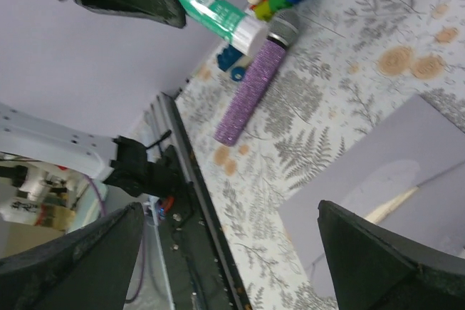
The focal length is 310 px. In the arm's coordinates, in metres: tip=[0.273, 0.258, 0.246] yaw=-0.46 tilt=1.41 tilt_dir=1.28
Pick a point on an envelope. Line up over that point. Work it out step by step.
Envelope: pixel (416, 164)
Spot straight below the gripper: (404, 264)
Offset right in the image ≈ 0.036 m
Offset up in the image ≈ 0.095 m
Image right, in the arm's axes = (cos(yaw), sin(yaw)) = (cos(-0.46), sin(-0.46)) = (0.896, -0.444)
Image up, in the arm's axes = (-sin(yaw), cos(yaw)) = (0.444, 0.896)
Move = offset right · image right + offset up · image up = 0.036 · (0.896, -0.444) + 0.095 · (0.444, 0.896) = (0.074, 0.069) m
Goal = tip + move = (0.273, 0.258) + (0.074, 0.069) = (0.347, 0.327) m
Length of the move = √(0.074² + 0.069²) = 0.101 m
Already lined up (within 0.02 m)? 0.101 ≥ 0.02, so no
